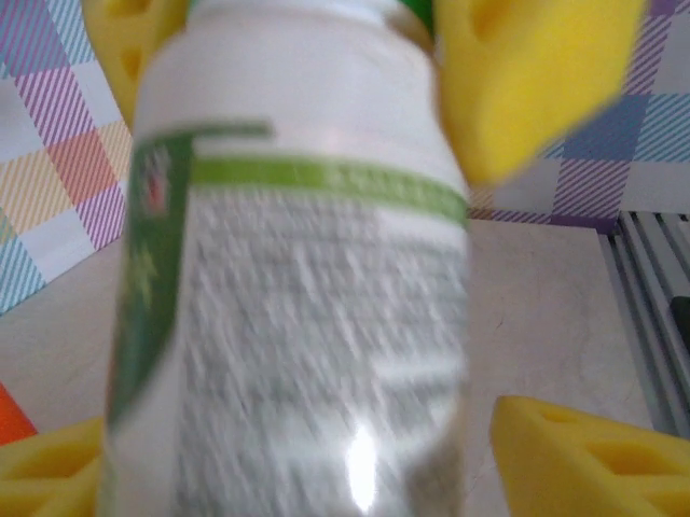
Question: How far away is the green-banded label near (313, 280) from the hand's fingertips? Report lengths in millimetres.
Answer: The green-banded label near (313, 280) lies roughly 58 mm from the fingertips.

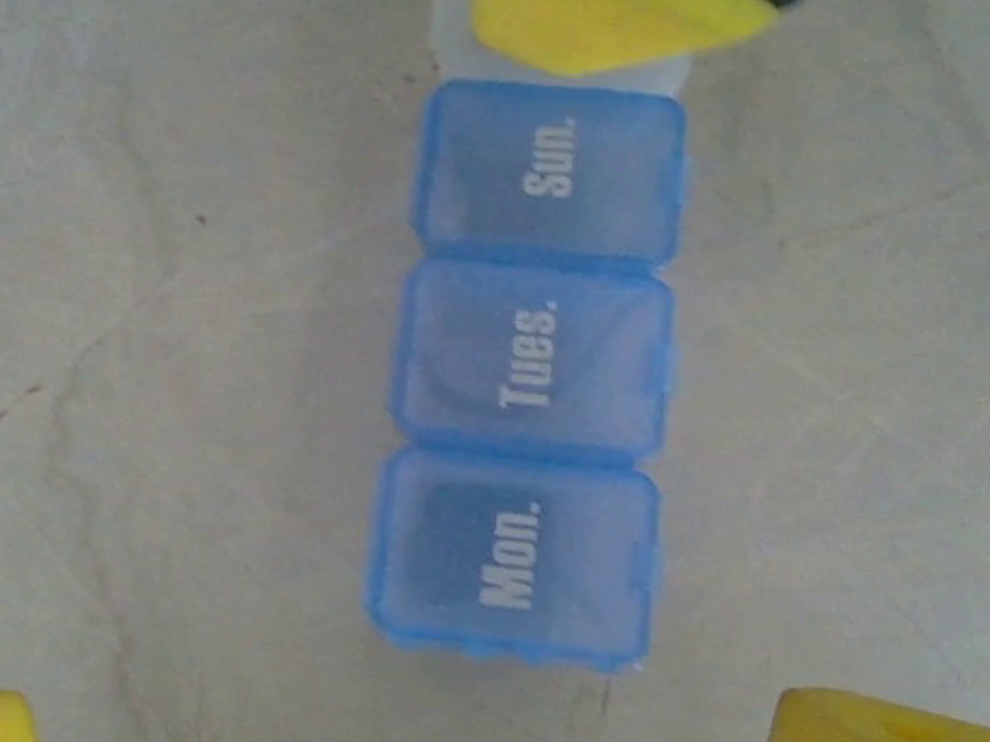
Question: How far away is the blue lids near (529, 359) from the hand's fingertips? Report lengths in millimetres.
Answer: The blue lids near (529, 359) lies roughly 56 mm from the fingertips.

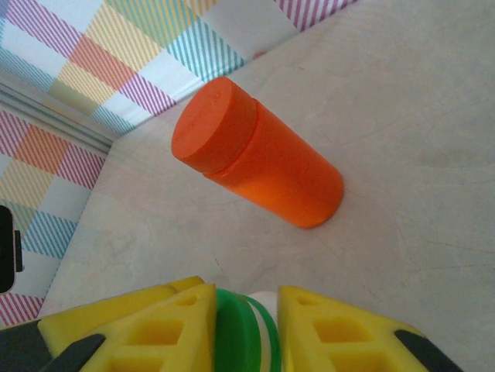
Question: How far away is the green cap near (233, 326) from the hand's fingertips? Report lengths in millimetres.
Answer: The green cap near (233, 326) lies roughly 10 mm from the fingertips.

